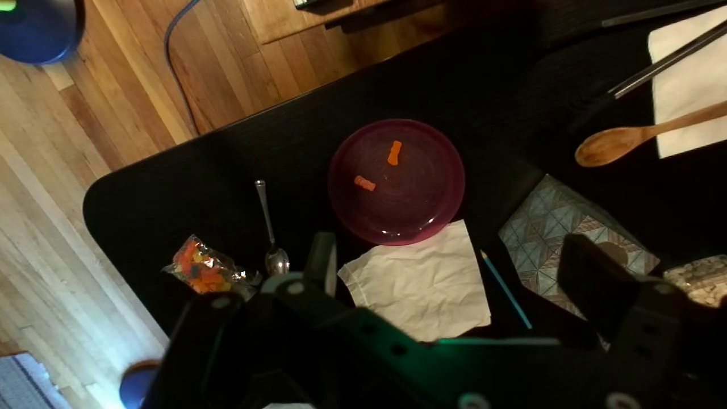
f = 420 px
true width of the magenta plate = 18.5 centimetres
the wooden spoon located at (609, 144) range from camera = 54.8 centimetres
